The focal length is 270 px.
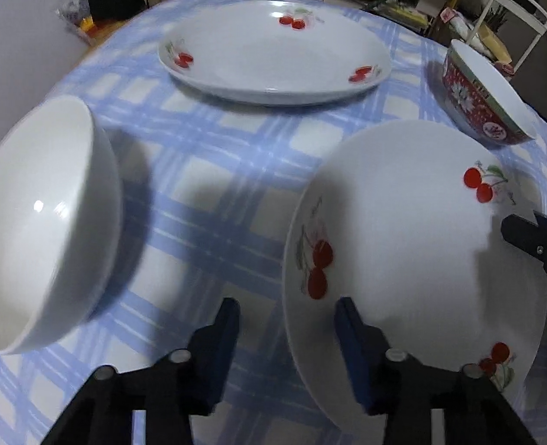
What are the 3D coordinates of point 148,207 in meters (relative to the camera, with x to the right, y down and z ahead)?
(-0.074, -0.009, 0.146)

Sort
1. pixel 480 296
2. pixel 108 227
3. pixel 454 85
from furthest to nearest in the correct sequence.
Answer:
pixel 454 85, pixel 480 296, pixel 108 227

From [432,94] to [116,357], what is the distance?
306 mm

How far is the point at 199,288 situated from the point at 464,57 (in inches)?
11.68

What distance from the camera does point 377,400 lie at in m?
0.060

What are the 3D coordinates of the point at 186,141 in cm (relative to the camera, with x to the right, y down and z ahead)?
(-5.6, -5.2, 16.0)

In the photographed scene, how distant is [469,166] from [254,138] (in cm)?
14.6

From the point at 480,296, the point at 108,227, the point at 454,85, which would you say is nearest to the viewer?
the point at 108,227

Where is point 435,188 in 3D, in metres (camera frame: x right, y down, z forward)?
(0.106, -0.024, 0.152)

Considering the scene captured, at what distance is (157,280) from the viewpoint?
0.438ft

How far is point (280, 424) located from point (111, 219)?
12.6cm

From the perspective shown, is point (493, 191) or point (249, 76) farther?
point (249, 76)

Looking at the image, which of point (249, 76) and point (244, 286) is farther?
point (249, 76)

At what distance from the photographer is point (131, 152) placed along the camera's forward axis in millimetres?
158

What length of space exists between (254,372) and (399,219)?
116mm

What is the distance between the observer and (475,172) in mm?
143

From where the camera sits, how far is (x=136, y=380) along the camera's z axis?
6.6 centimetres

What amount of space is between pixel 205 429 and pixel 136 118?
0.671ft

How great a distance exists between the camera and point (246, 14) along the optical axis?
0.217 metres

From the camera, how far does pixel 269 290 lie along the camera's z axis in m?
0.132

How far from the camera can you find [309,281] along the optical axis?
0.117m

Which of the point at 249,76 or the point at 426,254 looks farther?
the point at 249,76

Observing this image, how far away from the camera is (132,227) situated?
142mm
